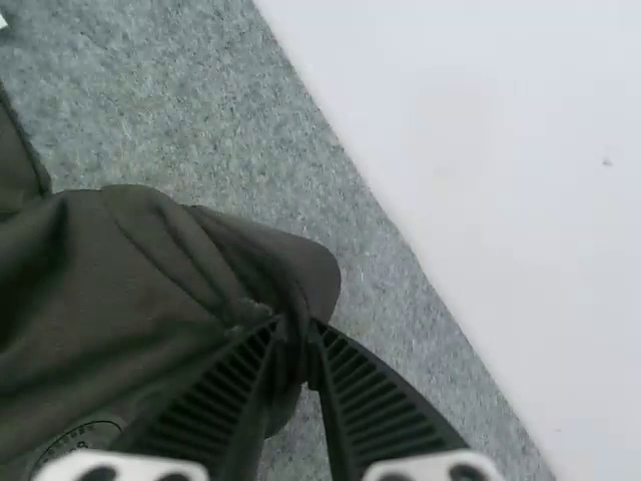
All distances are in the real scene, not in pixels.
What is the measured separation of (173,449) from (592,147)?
0.223 m

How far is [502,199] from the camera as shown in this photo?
0.255 meters

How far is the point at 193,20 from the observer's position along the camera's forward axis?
212 mm

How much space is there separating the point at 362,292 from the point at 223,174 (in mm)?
107

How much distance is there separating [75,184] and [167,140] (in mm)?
44

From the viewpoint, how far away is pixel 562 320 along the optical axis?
28.3 centimetres

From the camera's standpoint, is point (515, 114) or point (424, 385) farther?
point (424, 385)

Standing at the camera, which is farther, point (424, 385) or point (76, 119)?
point (424, 385)

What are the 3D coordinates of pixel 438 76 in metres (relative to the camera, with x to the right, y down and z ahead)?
(0.055, -0.084, 0.230)

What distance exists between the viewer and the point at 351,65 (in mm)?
245

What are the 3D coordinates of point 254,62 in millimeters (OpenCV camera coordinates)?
(-39, -92, 233)

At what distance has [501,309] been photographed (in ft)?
0.982

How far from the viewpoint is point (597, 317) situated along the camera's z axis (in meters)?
0.271

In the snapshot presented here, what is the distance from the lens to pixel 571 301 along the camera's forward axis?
0.895 ft

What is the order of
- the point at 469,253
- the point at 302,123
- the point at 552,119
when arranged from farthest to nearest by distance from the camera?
the point at 469,253, the point at 302,123, the point at 552,119

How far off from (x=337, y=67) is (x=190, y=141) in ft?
0.307

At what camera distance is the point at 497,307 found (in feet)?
0.984

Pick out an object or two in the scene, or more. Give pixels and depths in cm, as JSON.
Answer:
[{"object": "white wall", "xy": [501, 120], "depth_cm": 23.1}]
